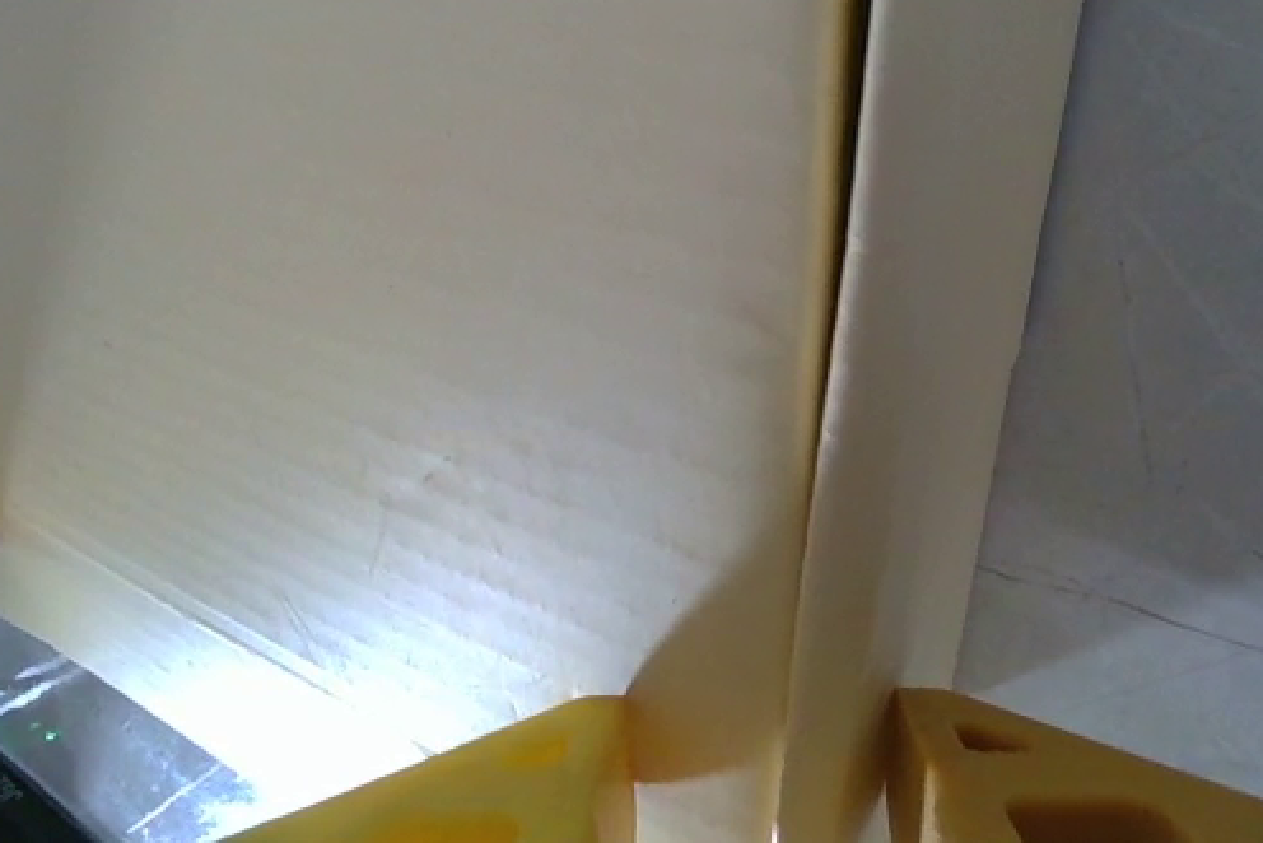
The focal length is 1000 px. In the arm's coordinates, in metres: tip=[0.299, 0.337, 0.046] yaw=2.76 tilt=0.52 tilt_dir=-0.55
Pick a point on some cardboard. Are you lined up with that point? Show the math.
Cardboard: pixel (403, 113)
Spot straight below the gripper: (760, 749)
Gap right in the picture ≈ -0.046 m
Gap up in the picture ≈ 0.055 m
Picture right, in the arm's axes = (cos(yaw), sin(yaw)) = (cos(2.76), sin(2.76)) = (-0.928, 0.372)
Picture up, in the arm's axes = (-sin(yaw), cos(yaw)) = (-0.372, -0.928)
Move = gap right × picture right + gap up × picture up = -0.046 × (-0.928, 0.372) + 0.055 × (-0.372, -0.928) = (0.022, -0.068) m
Target = tip + move = (0.299, 0.337) + (0.022, -0.068) = (0.321, 0.269) m
Distance to move = √(0.022² + (-0.068)²) = 0.071 m
Lined up (within 0.02 m)? 0.071 ≥ 0.02, so no
